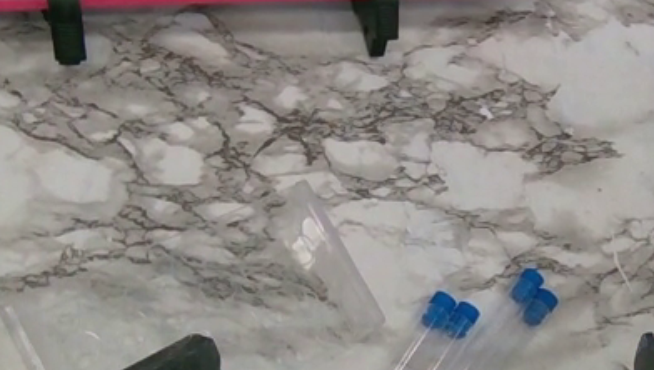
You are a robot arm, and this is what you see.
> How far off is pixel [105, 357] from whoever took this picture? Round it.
Depth: 33 centimetres.
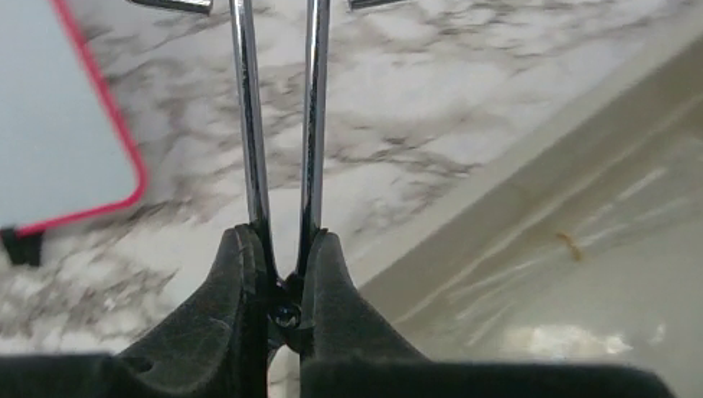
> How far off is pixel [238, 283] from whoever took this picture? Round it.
Depth: 11 centimetres.
